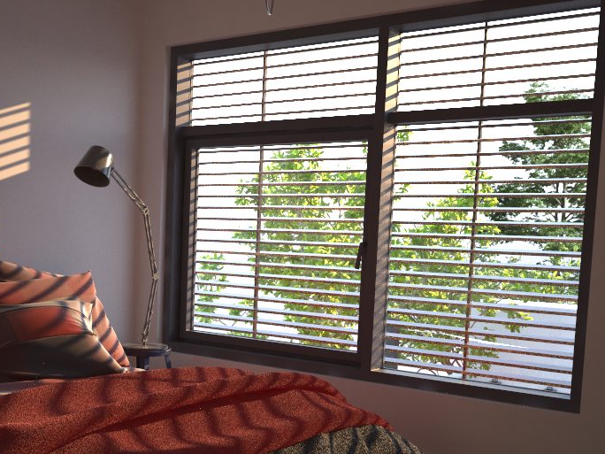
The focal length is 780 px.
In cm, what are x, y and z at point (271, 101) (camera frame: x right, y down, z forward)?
(-19, -75, 480)

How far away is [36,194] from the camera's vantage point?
444 centimetres

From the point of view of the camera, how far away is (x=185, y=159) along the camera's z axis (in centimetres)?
509

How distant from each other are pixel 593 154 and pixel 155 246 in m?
2.68

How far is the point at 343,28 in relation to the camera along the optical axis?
440 centimetres

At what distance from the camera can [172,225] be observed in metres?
5.04

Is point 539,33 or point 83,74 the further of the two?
point 83,74

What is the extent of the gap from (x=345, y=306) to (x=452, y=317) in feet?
2.10

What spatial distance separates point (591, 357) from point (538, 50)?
1.49 m

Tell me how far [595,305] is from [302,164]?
185 cm

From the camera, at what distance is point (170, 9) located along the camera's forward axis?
198 inches

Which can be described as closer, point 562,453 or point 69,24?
point 562,453

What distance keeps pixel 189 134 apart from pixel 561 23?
2.29m

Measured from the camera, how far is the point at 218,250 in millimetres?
4977

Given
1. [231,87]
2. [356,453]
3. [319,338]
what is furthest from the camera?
[231,87]

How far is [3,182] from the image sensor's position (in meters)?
4.25

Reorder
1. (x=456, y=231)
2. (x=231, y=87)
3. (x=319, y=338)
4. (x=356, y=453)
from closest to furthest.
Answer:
(x=356, y=453) < (x=456, y=231) < (x=319, y=338) < (x=231, y=87)

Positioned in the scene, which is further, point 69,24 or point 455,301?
point 69,24

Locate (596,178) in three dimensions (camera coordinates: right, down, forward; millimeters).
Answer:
(1324, -213, 3653)

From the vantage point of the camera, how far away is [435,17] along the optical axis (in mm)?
4119

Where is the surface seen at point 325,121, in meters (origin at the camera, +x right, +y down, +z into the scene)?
(0.12, -0.59, 4.52)

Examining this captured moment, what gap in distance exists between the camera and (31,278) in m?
4.00

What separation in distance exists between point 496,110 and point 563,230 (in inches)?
26.6
